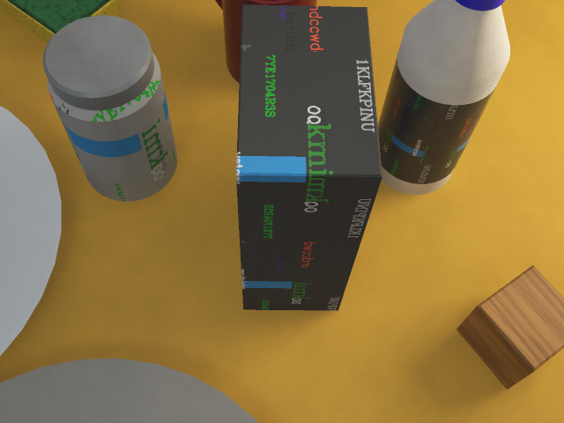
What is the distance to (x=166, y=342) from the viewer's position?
1.335ft

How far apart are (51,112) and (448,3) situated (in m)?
0.300

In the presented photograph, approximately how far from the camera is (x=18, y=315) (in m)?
0.393

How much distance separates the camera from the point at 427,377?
0.402 metres

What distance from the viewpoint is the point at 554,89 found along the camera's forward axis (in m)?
0.513

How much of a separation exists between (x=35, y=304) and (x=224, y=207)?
0.451 ft

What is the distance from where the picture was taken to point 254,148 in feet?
0.906

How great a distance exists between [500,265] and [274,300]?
15.8 centimetres

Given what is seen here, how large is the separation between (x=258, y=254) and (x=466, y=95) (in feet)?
0.481

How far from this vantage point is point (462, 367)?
40.6cm

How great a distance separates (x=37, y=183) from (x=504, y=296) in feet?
1.010

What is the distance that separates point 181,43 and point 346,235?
0.272 m

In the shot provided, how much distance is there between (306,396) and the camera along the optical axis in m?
0.394

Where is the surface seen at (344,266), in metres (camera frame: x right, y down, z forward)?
(0.034, 0.030, 0.356)

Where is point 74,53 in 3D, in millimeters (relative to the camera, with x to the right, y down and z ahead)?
(-115, -88, 361)

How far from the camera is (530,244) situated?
1.470 feet

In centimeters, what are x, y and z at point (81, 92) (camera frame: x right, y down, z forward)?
(-10.8, -6.4, 34.9)

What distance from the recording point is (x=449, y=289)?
430 mm
